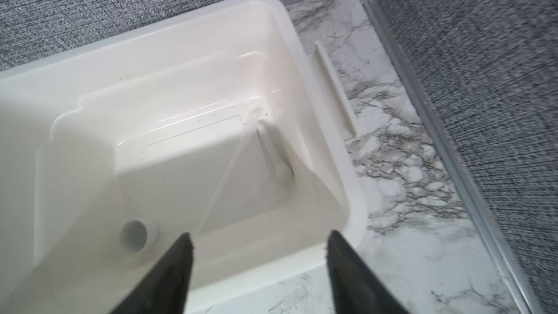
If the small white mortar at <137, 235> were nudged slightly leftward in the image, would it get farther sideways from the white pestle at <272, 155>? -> yes
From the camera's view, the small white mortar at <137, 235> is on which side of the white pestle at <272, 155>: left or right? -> left
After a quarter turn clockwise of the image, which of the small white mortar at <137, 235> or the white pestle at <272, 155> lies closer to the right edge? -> the white pestle
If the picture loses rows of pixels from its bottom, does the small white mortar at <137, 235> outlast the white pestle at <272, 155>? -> no
